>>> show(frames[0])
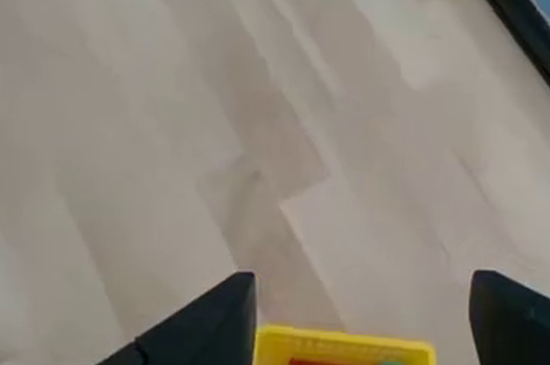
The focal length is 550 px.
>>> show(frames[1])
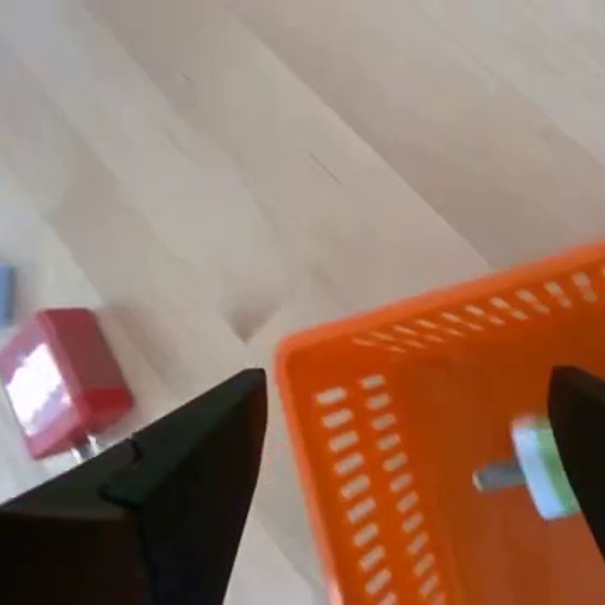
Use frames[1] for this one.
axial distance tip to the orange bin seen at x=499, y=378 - 7 centimeters
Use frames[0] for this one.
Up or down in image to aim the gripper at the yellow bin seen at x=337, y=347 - down
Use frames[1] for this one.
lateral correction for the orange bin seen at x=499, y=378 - right
